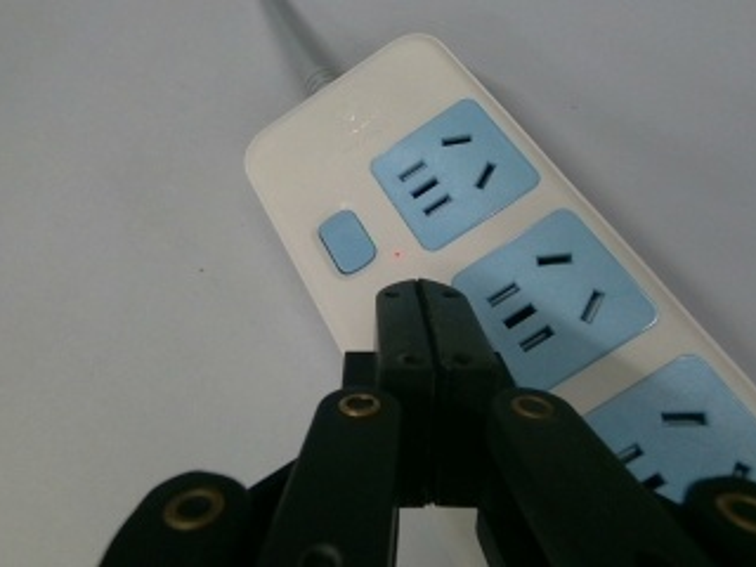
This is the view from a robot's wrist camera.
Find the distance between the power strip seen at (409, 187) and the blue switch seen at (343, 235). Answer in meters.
0.022 m
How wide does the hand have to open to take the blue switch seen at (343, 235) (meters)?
0.011 m
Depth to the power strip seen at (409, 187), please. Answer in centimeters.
13.6 cm
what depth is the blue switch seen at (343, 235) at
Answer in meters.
0.138 m
